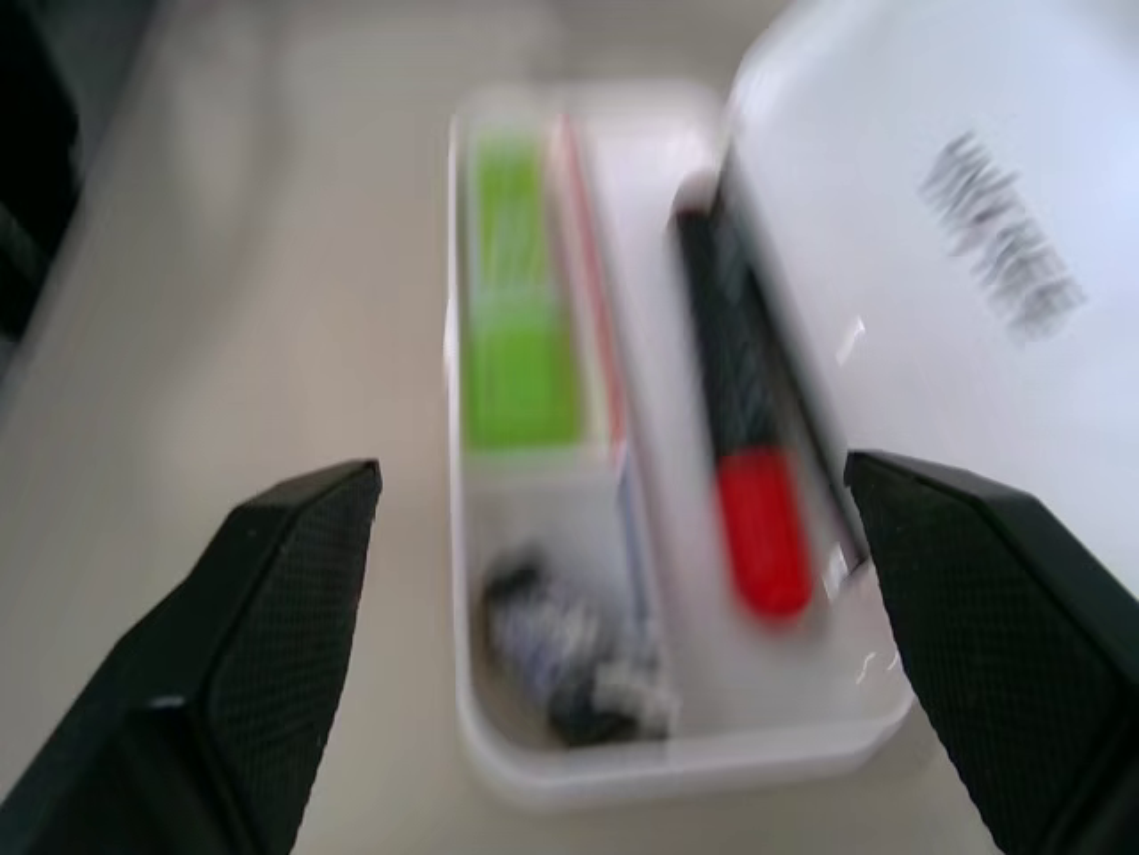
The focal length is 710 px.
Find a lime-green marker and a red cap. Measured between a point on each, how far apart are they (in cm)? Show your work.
Lime-green marker: pixel (520, 378), depth ≈ 19.2 cm
Red cap: pixel (753, 480), depth ≈ 16.6 cm
Offset in the image plane ≈ 6.2 cm
Depth offset = 19.2 - 16.6 = 2.6 cm
Straight-line distance = √(offset in the image plane² + depth offset²) = √(6.2² + 2.6²) = 6.7 cm
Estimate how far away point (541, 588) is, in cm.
16.2
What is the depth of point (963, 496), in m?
0.075
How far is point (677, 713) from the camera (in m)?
0.147
